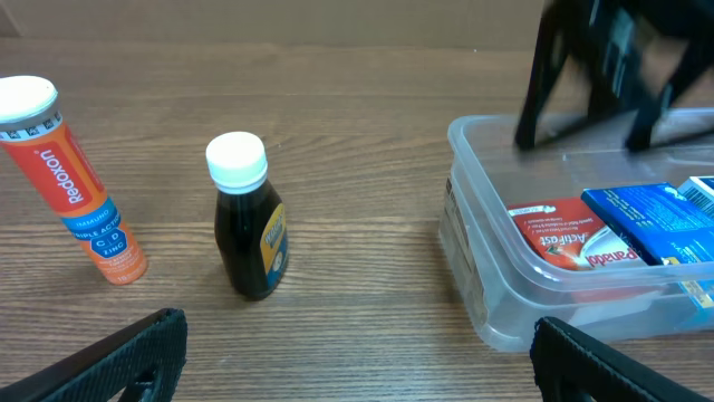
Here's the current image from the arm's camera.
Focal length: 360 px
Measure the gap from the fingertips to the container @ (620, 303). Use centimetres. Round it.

around 18 centimetres

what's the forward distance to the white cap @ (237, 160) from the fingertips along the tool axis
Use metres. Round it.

around 0.10 metres

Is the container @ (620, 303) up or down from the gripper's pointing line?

down

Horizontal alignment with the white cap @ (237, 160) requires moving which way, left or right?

left

